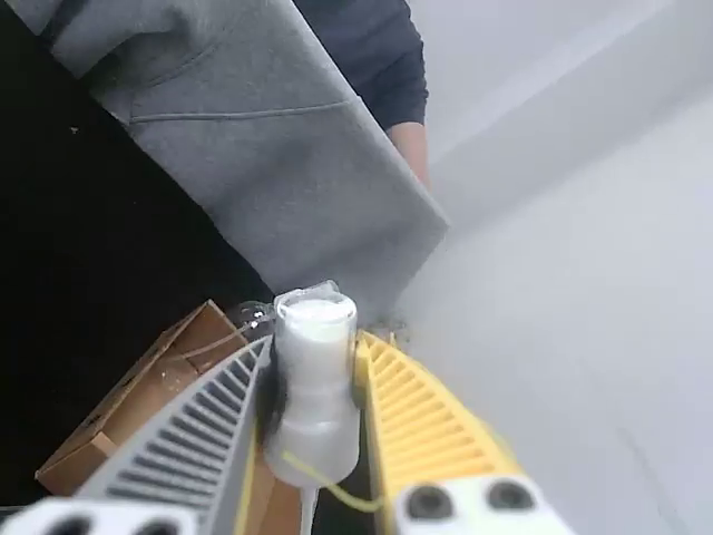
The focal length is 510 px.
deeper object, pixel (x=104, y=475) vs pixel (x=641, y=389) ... Pixel (x=641, y=389).
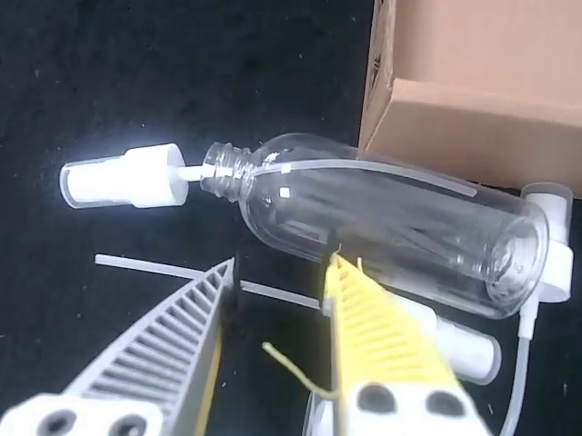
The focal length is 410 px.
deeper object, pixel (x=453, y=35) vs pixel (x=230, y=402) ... Pixel (x=453, y=35).
